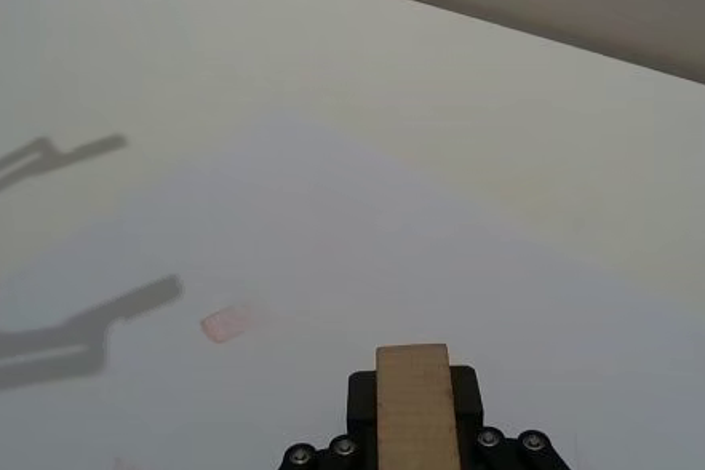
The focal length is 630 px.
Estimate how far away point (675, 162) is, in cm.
24.6
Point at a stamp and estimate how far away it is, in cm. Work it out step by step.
Pixel: (416, 429)
Opposite edges: (378, 433), (457, 429)
Span in pixels = √((457 − 378)² + (433 − 429)²) = 79 px
Real span ≈ 1.9 cm
Distance from the camera = focal length × real span ÷ span in pixels = 630 × 1.9 ÷ 79 = 15.2 cm
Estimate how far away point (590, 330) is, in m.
0.20
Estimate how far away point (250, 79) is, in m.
0.29
